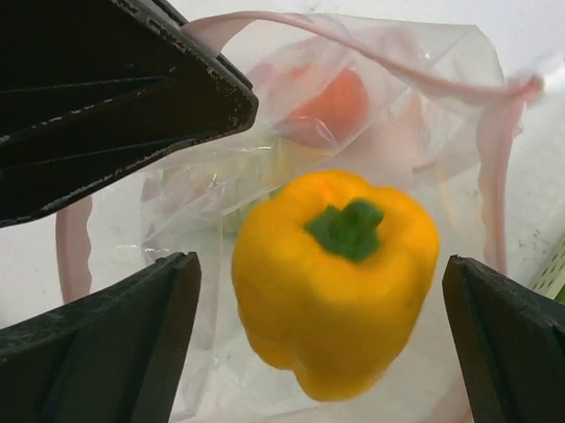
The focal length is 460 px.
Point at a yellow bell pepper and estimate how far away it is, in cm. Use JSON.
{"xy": [334, 256], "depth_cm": 14.7}
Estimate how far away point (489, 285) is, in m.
0.109
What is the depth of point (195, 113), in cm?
12.8
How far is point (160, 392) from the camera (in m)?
0.114
